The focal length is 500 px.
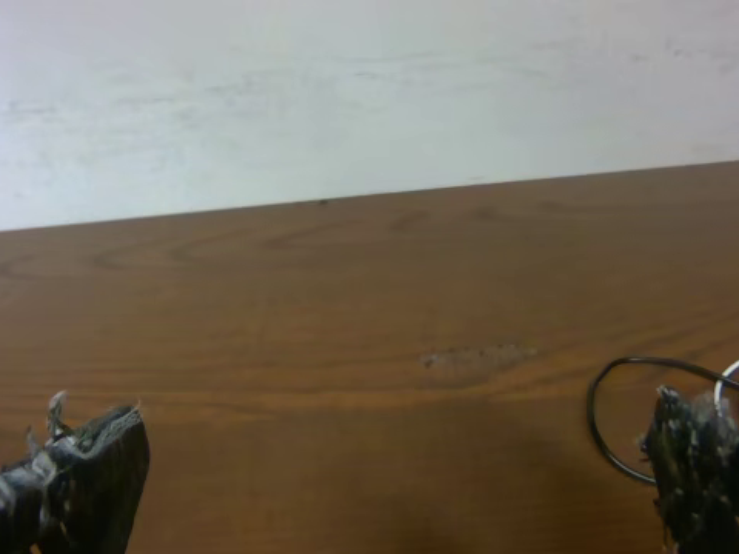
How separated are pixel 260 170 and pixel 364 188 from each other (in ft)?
0.408

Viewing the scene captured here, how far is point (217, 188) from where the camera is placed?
610 mm

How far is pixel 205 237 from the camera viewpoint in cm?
56.3

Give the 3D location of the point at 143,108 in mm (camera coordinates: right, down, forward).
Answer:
(-251, -188, 562)

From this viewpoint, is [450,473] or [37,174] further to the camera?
[37,174]

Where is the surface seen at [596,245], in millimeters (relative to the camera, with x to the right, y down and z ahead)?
(213, -30, 460)

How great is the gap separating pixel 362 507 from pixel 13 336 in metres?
0.361

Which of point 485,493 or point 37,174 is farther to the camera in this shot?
point 37,174

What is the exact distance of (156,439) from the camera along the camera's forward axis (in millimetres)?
322

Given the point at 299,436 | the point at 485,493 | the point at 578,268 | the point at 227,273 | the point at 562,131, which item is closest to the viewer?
the point at 485,493

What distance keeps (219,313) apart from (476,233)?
0.259 m

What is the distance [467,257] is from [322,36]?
277mm

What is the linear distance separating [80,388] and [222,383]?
10.8 cm

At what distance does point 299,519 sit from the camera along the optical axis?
264 millimetres

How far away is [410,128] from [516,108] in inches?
4.79

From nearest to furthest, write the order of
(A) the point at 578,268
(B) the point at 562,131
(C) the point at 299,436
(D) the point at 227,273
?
1. (C) the point at 299,436
2. (A) the point at 578,268
3. (D) the point at 227,273
4. (B) the point at 562,131

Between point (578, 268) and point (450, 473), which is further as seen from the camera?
point (578, 268)

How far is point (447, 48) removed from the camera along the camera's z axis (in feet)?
1.718

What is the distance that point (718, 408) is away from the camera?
287mm

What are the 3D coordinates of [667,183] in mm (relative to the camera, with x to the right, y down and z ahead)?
(341, -107, 557)

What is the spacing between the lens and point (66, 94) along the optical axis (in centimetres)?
55.6

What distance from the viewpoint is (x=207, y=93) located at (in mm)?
551

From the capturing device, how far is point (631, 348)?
340mm
